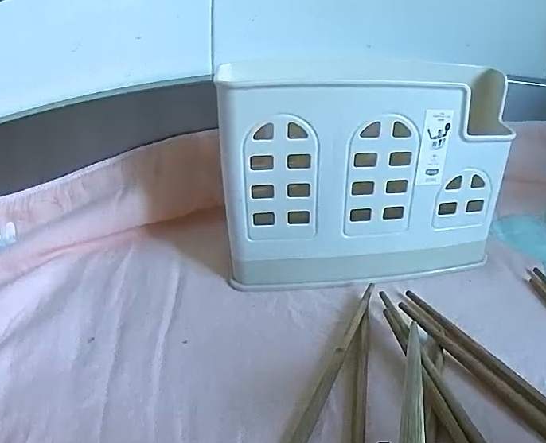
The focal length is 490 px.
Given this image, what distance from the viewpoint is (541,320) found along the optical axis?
0.947 ft

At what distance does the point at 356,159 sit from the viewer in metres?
0.29

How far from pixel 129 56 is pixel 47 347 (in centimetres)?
24.2

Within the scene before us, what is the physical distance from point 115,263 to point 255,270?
0.12 meters

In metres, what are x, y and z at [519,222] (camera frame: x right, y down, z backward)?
(0.221, -0.006, -0.407)

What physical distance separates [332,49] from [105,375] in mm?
317

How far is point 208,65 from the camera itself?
0.41 meters

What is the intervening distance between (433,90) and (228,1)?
0.688ft

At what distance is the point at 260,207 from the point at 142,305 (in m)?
0.10

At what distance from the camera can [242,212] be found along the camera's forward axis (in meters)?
0.31

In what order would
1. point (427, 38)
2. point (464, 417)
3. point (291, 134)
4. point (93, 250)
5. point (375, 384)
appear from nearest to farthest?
point (464, 417) < point (375, 384) < point (291, 134) < point (93, 250) < point (427, 38)

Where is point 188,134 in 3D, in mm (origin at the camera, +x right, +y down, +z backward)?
(-74, -74, -410)

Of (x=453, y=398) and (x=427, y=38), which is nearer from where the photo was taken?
(x=453, y=398)

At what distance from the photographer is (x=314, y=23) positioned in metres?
0.41

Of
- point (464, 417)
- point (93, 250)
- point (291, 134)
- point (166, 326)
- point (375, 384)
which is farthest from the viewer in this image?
point (93, 250)

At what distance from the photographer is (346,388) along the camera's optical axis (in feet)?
0.83

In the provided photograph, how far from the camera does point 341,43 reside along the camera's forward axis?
417 millimetres

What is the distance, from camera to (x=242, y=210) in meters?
0.31

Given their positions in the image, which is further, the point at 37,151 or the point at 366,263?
the point at 37,151

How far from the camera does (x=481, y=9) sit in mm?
408

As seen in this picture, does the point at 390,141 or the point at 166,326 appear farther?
the point at 166,326

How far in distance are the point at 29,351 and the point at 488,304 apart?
315 mm

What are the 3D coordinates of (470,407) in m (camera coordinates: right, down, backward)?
(0.104, 0.098, -0.232)
